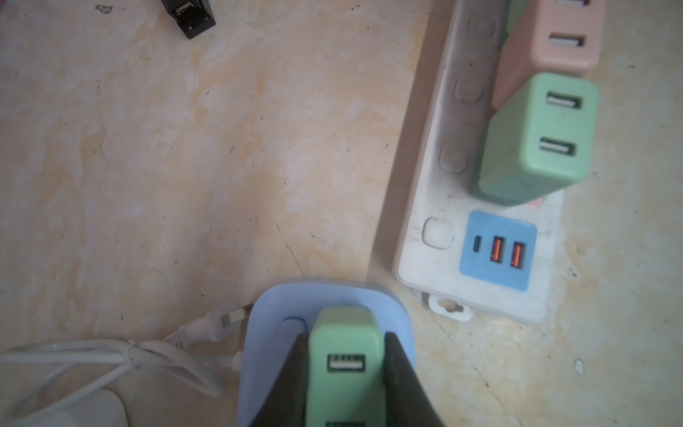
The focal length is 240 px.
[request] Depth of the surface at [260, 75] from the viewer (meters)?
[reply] 0.205 m
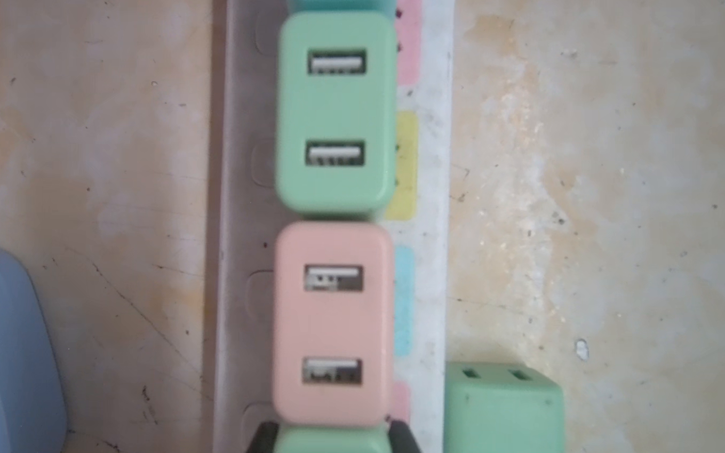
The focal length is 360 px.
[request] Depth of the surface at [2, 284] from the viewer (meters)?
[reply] 0.131 m
